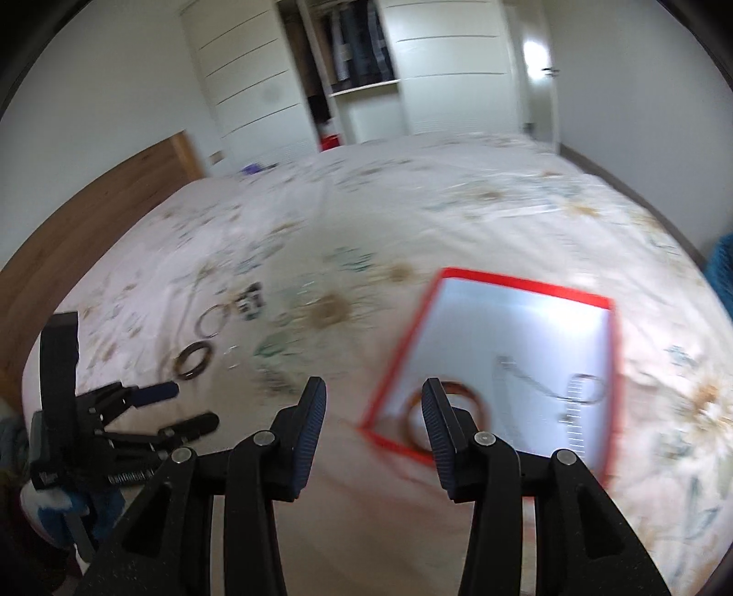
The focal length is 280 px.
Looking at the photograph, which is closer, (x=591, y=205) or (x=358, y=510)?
(x=358, y=510)

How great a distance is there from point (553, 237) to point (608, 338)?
0.182 meters

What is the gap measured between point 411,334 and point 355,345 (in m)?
0.064

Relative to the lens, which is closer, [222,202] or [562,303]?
[562,303]

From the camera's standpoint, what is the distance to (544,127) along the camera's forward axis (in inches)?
87.45

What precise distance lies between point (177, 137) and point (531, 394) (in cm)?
217.9

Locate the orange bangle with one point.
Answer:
[481,406]

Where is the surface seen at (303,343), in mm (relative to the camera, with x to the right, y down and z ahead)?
(-86, 38, 344)

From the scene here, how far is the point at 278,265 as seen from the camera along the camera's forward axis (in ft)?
1.513

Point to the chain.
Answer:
[522,373]

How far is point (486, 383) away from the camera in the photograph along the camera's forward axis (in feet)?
0.817

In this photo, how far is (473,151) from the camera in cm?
75.1

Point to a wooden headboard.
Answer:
[92,220]

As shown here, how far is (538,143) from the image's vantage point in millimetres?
791

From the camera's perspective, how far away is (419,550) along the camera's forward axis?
0.158 meters

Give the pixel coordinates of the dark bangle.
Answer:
(180, 365)

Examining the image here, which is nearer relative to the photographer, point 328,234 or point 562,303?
point 562,303

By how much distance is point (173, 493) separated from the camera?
48mm

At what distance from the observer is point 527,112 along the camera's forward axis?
2406mm

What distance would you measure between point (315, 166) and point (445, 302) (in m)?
0.947

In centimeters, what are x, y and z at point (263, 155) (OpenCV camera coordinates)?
(-90.2, -129.5, 193.8)
